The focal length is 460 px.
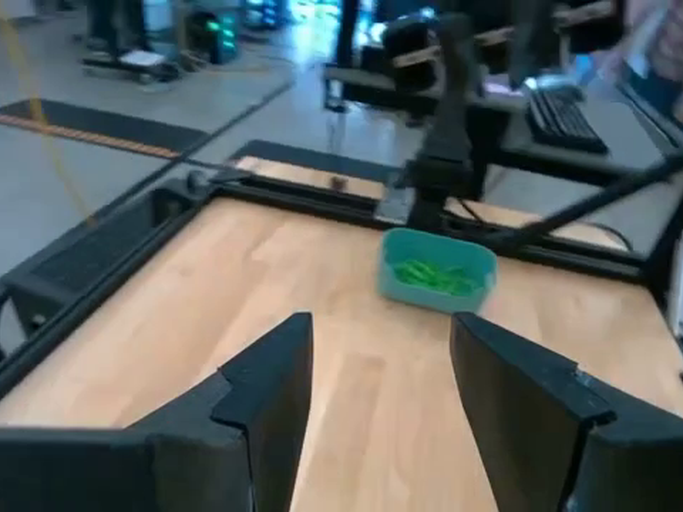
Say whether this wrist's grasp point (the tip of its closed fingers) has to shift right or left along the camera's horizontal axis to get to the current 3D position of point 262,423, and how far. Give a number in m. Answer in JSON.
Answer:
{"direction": "left", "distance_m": 0.021}

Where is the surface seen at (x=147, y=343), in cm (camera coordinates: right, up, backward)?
(-21.7, -9.8, -51.4)

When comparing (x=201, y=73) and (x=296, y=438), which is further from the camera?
(x=201, y=73)

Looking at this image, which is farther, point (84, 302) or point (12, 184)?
point (12, 184)

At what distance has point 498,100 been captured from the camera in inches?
38.46

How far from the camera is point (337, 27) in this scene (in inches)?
41.23

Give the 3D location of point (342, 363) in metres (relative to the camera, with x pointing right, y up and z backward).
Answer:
(0.001, -0.122, -0.522)

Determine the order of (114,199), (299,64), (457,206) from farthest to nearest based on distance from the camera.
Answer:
(299,64)
(114,199)
(457,206)

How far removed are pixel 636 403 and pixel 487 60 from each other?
386mm

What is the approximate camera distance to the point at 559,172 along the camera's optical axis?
3.251ft

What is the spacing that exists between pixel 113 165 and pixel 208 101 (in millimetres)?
1391

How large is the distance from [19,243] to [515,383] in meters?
2.511

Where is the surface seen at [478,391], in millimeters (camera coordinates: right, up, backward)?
(27, -27, -92)

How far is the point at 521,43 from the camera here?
338 millimetres

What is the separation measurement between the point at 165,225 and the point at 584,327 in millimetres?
609

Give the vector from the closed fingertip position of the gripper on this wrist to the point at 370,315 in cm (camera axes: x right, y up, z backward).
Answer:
(2.8, -5.6, -48.5)

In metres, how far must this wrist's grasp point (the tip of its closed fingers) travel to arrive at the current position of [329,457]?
0.355

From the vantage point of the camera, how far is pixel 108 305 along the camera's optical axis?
560 millimetres

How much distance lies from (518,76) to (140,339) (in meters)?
0.460

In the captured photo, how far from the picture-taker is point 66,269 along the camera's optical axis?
0.814 meters

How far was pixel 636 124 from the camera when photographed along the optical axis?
1186 mm

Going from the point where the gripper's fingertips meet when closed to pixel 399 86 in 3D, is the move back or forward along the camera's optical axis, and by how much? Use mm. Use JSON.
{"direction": "forward", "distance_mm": 315}

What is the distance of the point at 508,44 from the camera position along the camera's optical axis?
0.375 meters

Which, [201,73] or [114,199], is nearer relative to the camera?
[114,199]

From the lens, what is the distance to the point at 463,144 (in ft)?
2.206

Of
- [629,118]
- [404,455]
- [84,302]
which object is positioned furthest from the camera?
[629,118]

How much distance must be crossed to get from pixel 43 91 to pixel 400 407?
4.408 m
